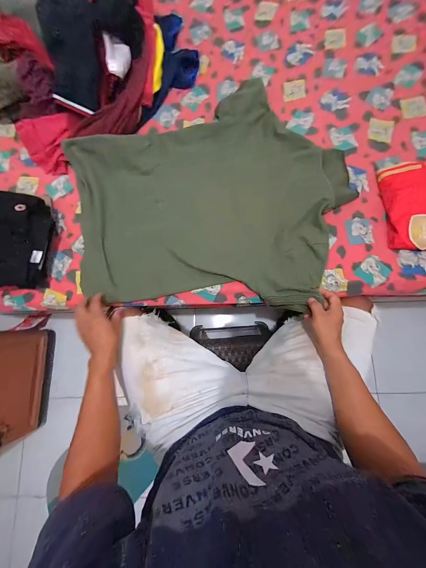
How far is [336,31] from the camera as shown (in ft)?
2.063

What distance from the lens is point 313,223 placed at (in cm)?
53.8

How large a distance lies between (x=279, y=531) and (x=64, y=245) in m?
0.688

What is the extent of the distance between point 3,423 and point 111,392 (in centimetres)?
68.2

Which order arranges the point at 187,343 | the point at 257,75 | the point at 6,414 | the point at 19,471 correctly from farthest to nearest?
the point at 19,471, the point at 6,414, the point at 257,75, the point at 187,343

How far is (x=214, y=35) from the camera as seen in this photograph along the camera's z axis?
64.7 centimetres

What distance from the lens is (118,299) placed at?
0.541 m

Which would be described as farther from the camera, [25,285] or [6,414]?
[6,414]

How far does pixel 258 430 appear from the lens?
31.3 centimetres

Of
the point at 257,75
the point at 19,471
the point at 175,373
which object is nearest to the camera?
the point at 175,373

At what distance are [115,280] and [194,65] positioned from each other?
654 millimetres

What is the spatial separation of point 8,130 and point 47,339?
80.0 cm

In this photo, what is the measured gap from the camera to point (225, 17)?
65.4cm

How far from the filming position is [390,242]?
0.517 meters

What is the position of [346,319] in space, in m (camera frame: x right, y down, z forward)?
(0.336, 0.088, 0.541)

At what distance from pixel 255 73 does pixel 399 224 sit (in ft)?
1.891

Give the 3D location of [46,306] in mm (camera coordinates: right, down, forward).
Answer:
(-444, 59, 572)

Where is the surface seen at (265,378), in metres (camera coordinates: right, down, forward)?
(0.111, 0.201, 0.456)

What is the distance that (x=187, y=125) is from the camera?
632 mm

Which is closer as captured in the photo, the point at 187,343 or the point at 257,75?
the point at 187,343

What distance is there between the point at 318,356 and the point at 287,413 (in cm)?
14.1

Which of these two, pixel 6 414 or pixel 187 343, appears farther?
pixel 6 414

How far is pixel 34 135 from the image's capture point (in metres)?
0.568
